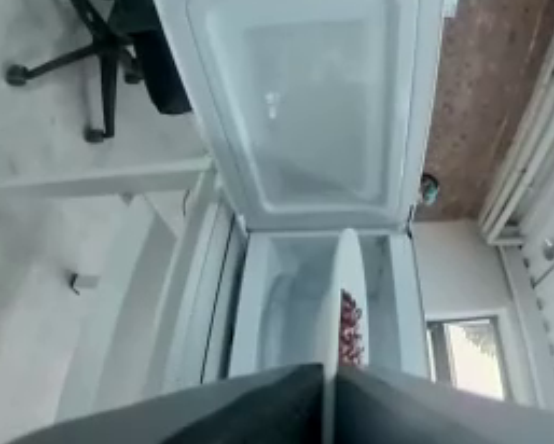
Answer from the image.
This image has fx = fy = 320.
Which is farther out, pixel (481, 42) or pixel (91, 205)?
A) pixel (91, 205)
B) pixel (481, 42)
B
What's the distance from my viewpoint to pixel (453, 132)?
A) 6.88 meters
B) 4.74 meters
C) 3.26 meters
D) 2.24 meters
D
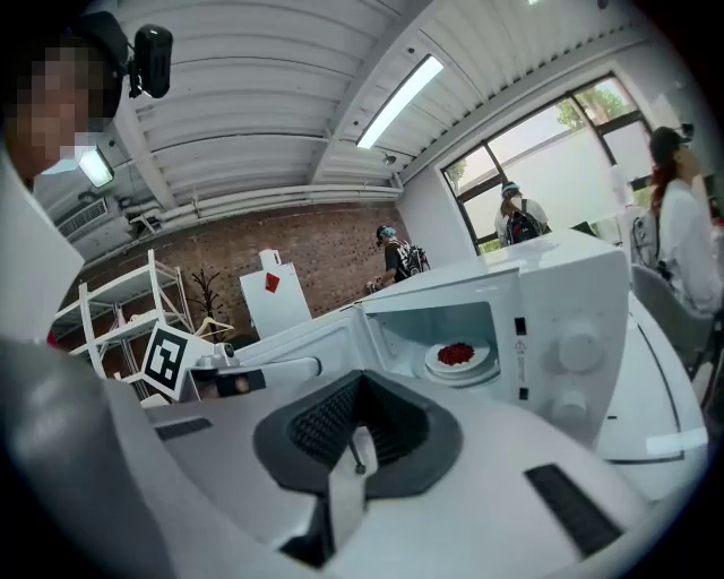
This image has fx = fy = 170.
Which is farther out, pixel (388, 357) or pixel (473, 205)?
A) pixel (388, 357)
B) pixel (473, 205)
B
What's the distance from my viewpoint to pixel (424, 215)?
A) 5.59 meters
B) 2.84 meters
B
